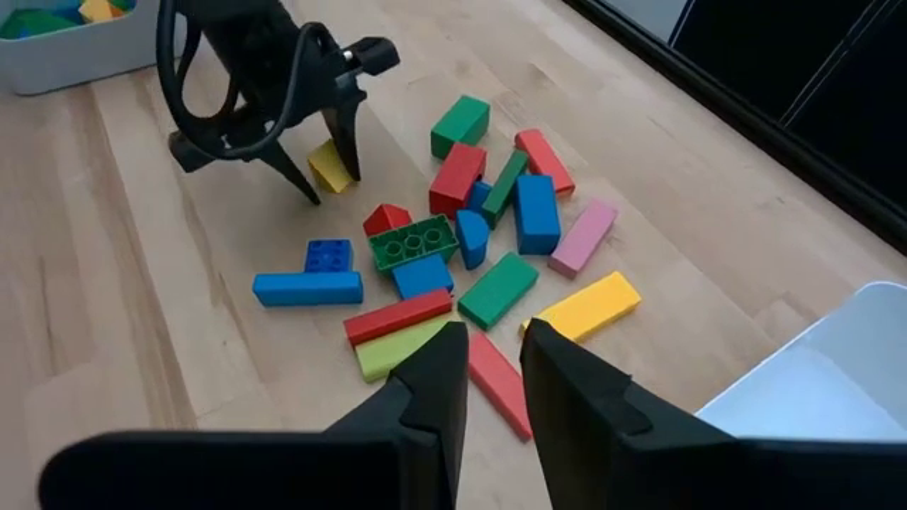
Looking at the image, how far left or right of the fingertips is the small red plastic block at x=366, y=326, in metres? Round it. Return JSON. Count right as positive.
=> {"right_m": -0.07}
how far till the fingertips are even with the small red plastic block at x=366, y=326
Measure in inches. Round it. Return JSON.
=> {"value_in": 7}
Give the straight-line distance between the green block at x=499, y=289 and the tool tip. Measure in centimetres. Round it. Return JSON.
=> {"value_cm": 23}
